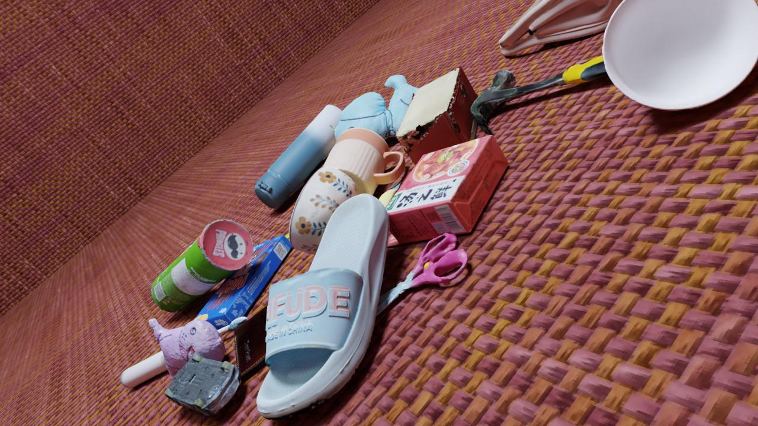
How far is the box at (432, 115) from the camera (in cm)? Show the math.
Edges: (396, 138), (477, 94)
Actual size across the view ≈ 12.6 cm
Size in pixels = √((477 - 396)² + (138 - 94)²) = 92 px
Focal length ≈ 540 px
Depth = focal length × actual size / size in pixels = 540 × 12.6 / 92 = 74.0 cm
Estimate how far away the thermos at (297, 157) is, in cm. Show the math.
Edges: (341, 110), (259, 199)
Actual size across the view ≈ 22.3 cm
Size in pixels = √((341 - 259)² + (199 - 110)²) = 121 px
Depth = focal length × actual size / size in pixels = 540 × 22.3 / 121 = 99.5 cm
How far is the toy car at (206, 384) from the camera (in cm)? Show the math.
Edges: (179, 370), (231, 398)
Actual size across the view ≈ 6.3 cm
Size in pixels = √((231 - 179)² + (398 - 370)²) = 59 px
Depth = focal length × actual size / size in pixels = 540 × 6.3 / 59 = 57.7 cm
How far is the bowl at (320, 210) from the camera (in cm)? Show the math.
Edges: (345, 173), (292, 245)
Actual size across the view ≈ 11.1 cm
Size in pixels = √((345 - 292)² + (245 - 173)²) = 89 px
Depth = focal length × actual size / size in pixels = 540 × 11.1 / 89 = 67.3 cm
